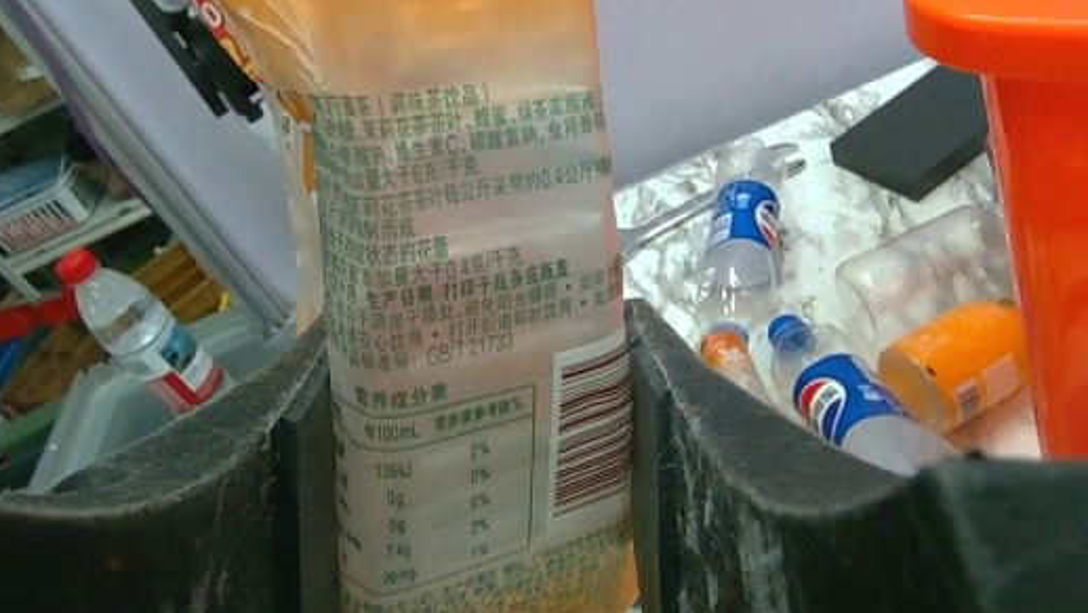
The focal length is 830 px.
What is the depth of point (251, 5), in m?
0.101
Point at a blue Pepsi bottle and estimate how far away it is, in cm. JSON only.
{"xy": [903, 447], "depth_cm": 7.9}
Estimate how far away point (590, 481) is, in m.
0.117
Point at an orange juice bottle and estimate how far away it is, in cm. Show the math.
Location: (950, 369)
Opposite edges: (936, 320), (986, 408)
Apparent span = sqrt((986 - 936)^2 + (408 - 320)^2) = 101 px
Real span ≈ 6.1 cm
Distance from the camera = focal length * real span / apparent span = 830 * 6.1 / 101 = 50.1 cm
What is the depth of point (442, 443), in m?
0.106
